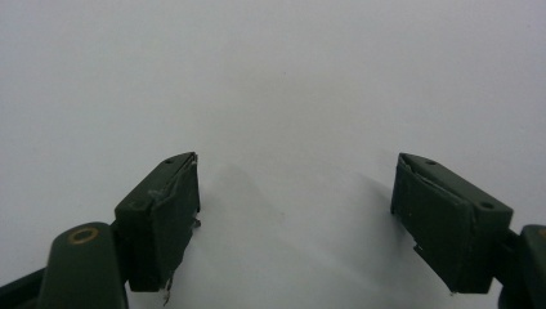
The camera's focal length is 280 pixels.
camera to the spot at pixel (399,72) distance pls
approximately 14.7 centimeters
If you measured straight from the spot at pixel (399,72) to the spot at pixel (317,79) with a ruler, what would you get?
approximately 4.5 centimeters
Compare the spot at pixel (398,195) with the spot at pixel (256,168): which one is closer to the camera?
the spot at pixel (398,195)
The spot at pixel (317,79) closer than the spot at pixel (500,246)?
no
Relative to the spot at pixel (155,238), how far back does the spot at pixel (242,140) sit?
approximately 6.1 centimeters
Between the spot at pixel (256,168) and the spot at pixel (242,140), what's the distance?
approximately 1.5 centimeters
